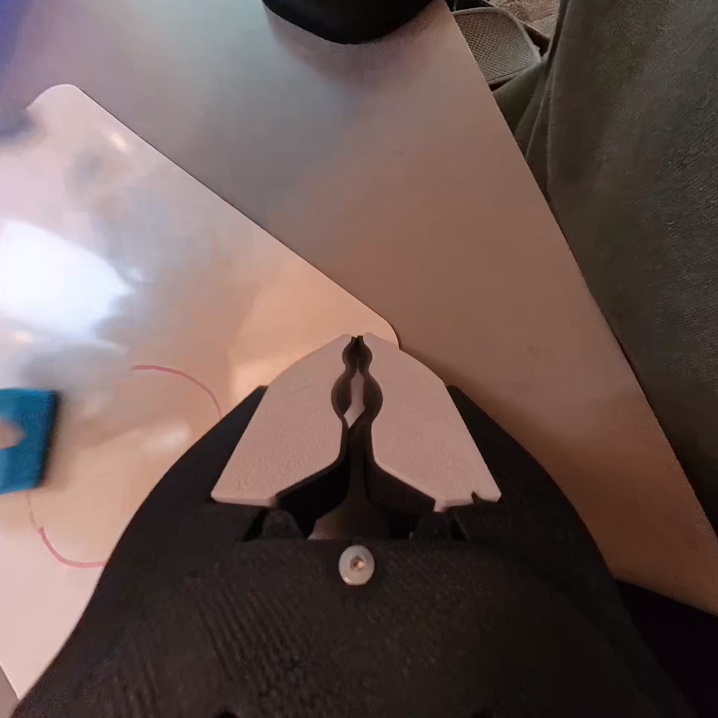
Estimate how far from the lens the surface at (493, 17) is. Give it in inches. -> 10.9 inches.
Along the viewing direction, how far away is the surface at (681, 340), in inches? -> 4.5 inches.
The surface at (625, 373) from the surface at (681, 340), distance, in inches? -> 0.9 inches.
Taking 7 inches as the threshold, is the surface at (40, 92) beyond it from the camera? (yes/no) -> Yes.
